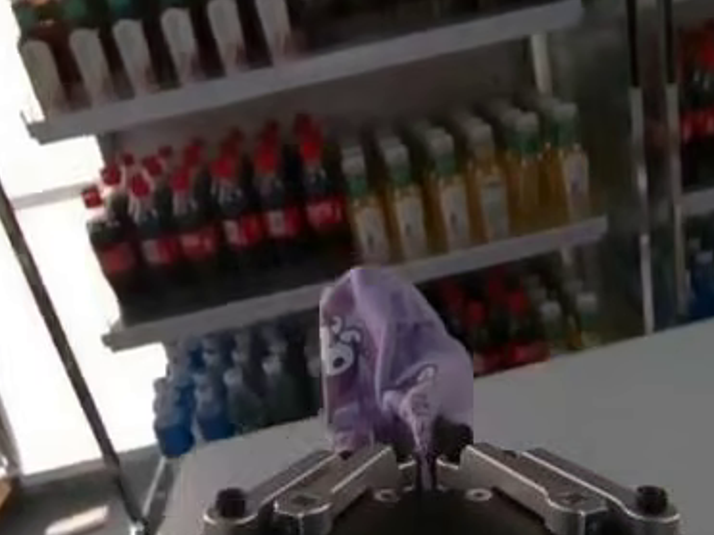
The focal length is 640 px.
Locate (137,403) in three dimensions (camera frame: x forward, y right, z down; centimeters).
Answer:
(177.7, -60.8, 37.7)

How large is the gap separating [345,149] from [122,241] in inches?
15.81

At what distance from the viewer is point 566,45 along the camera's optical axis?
1.081 meters

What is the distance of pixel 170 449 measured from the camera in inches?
46.32

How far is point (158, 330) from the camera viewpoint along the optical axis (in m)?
1.088

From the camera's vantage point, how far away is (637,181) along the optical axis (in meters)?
0.977

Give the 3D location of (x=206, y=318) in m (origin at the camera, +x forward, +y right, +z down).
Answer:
(1.081, -0.253, 0.086)

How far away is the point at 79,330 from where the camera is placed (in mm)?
1689

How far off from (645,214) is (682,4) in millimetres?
609

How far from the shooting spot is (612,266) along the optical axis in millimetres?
1136

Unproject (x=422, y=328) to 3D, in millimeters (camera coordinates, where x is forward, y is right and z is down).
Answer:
(248, 26, 24)

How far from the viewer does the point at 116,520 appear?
178.1 centimetres

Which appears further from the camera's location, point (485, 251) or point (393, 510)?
point (485, 251)

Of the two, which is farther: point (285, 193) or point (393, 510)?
point (285, 193)

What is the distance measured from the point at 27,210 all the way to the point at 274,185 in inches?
33.95

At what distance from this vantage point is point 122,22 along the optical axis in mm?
967

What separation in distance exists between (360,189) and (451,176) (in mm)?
153

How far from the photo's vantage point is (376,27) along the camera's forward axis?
1.015 meters

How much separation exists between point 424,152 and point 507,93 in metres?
0.273

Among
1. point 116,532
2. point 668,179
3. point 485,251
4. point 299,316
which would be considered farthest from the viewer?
point 116,532

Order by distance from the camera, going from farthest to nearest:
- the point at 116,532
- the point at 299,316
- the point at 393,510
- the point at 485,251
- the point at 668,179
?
the point at 116,532 > the point at 299,316 > the point at 485,251 > the point at 668,179 > the point at 393,510

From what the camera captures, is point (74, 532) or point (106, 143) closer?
point (106, 143)

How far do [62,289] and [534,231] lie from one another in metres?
1.217
